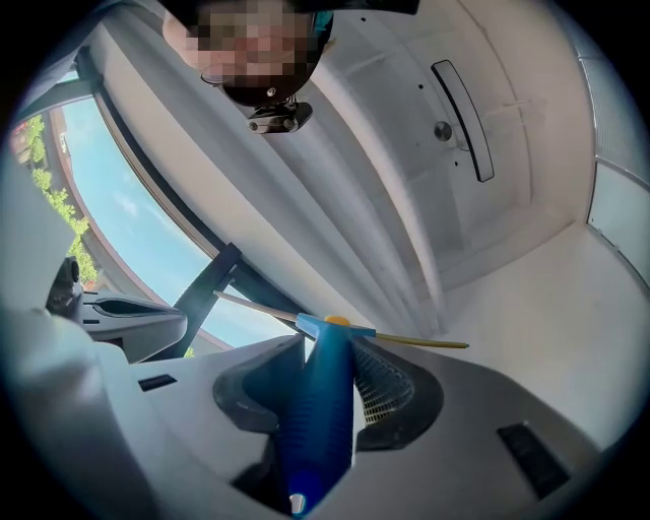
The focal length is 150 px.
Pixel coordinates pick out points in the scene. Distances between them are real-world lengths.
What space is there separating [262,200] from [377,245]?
1.762ft

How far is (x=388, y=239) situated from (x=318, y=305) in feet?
1.644

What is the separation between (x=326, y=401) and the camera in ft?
0.235

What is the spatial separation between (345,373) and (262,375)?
57 millimetres

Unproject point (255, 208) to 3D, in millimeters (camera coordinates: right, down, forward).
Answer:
(-252, -185, 493)

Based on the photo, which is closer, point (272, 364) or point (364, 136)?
point (272, 364)

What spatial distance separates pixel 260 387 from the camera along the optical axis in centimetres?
6.2

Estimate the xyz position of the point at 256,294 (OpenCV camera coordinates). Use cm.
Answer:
(-32.0, 14.7, 64.8)

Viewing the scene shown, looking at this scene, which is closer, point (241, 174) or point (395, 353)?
point (395, 353)

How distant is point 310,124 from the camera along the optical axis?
0.459 meters

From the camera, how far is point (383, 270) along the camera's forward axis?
829 millimetres

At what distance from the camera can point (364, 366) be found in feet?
0.292

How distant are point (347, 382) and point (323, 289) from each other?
2.101ft

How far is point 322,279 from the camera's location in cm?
67.8

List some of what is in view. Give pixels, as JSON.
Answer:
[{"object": "blue handle", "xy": [320, 407]}, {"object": "blade", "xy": [406, 340]}]

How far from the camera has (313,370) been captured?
92 millimetres

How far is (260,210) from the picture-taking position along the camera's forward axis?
1.653 ft

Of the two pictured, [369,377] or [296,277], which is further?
[296,277]
